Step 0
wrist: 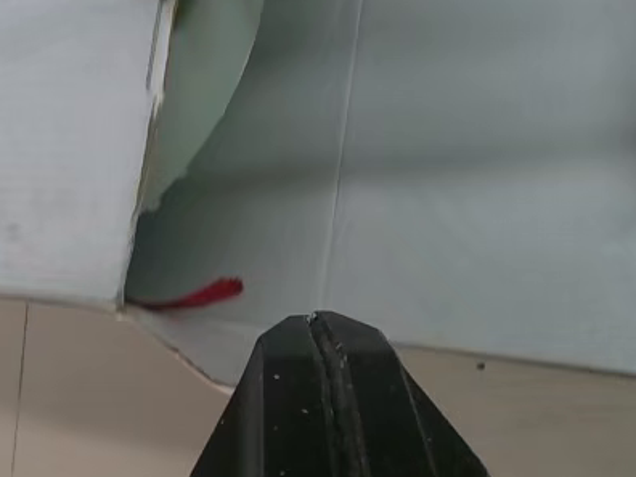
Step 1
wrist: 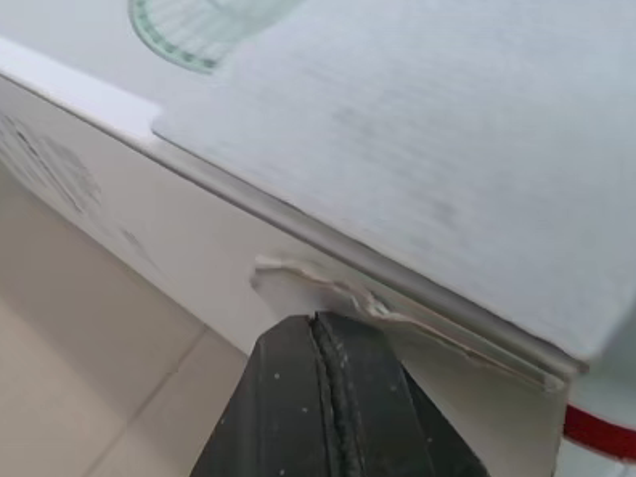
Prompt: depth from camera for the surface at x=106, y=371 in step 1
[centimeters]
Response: 18.5

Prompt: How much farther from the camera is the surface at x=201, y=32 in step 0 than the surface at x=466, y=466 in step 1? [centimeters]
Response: 5.0

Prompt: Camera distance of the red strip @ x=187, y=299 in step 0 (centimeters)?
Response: 18.5

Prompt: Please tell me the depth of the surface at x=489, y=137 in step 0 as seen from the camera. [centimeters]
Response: 16.3

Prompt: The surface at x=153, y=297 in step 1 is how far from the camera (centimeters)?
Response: 19.9

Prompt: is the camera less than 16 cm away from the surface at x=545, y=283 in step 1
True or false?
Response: true

